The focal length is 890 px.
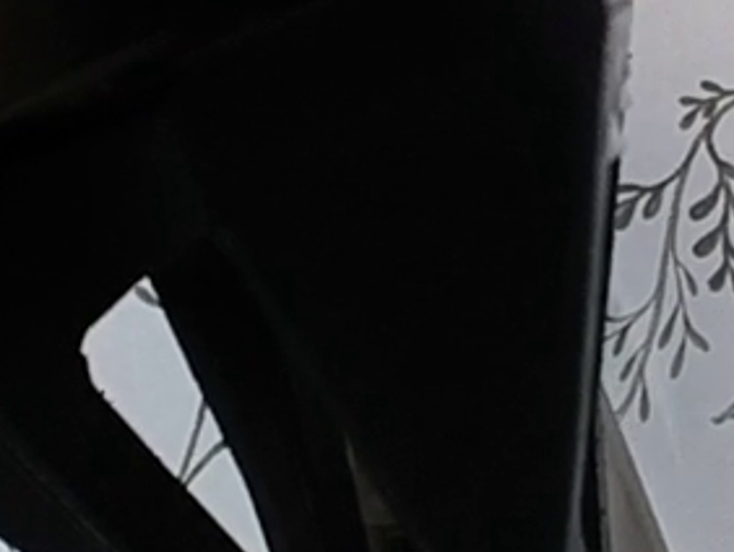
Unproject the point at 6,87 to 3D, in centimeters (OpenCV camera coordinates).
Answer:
(-1.9, -1.0, 4.5)

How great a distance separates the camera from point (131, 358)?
165 mm

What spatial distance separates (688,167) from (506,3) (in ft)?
0.413

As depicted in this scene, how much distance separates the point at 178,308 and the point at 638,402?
0.244 ft

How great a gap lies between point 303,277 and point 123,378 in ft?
0.411

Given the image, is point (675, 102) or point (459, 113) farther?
point (675, 102)

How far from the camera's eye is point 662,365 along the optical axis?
0.135m

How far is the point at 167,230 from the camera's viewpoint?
8.4 centimetres

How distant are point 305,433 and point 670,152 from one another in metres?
0.093

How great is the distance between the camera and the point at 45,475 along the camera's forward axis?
0.210 ft

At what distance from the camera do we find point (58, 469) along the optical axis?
0.065 metres

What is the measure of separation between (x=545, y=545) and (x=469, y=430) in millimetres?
13

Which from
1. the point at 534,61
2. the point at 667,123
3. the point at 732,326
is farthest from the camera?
the point at 667,123

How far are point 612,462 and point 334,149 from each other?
0.087m

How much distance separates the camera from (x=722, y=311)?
137 millimetres

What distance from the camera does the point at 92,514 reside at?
0.067 metres

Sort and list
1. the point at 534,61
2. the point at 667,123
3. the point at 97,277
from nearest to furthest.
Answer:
the point at 534,61, the point at 97,277, the point at 667,123

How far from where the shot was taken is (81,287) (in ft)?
0.236

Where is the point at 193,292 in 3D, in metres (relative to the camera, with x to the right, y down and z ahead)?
(-0.019, 0.002, 0.096)

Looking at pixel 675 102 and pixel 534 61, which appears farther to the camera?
pixel 675 102

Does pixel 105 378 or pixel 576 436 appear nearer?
pixel 576 436

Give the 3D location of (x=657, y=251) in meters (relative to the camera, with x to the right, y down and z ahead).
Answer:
(0.049, -0.005, 0.145)

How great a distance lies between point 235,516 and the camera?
14.3cm
